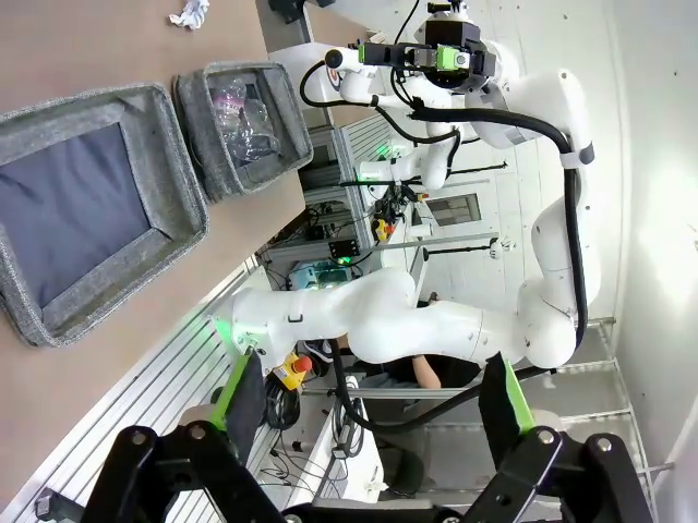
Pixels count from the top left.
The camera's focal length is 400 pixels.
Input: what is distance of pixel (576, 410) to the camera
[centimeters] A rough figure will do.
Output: 265 centimeters.
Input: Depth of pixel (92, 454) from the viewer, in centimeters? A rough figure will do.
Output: 48 centimeters.
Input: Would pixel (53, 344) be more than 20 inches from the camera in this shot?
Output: No.
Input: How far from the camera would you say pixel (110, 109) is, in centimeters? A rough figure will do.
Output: 41 centimeters.
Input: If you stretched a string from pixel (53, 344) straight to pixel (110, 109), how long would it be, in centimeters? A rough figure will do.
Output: 30 centimeters.
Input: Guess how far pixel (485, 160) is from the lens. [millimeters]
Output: 2602 millimeters.
